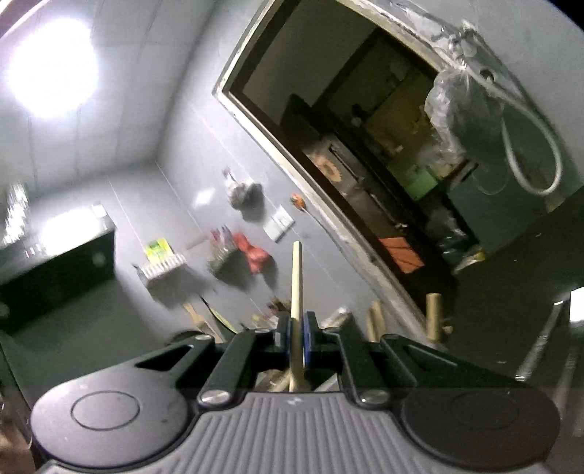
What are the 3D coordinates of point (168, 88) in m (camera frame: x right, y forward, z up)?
(-0.716, 1.175, 0.921)

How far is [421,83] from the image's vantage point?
1.481 m

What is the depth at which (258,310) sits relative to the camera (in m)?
1.460

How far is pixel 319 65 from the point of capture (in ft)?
5.087

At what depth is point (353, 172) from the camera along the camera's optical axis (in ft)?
5.324

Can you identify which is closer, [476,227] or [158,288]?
[476,227]

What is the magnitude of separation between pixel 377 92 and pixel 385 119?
0.748 feet

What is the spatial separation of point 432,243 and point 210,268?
4.341 ft

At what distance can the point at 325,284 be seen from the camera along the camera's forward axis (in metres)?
1.144

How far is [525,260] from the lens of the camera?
373 millimetres

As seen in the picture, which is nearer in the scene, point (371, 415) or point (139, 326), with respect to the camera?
point (371, 415)

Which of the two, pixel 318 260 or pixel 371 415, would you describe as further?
pixel 318 260

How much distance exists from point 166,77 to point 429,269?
1.897 meters

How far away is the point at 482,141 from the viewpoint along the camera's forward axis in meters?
0.508

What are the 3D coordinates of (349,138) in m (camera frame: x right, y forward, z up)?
(0.365, 1.750, 0.815)

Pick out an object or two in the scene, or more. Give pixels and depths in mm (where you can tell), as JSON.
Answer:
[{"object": "ceiling lamp", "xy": [50, 73]}, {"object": "dark cabinet", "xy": [65, 226], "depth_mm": 732}, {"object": "thin wooden stick", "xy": [296, 287]}]

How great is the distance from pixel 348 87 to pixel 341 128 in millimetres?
397

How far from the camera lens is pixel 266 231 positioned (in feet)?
4.016
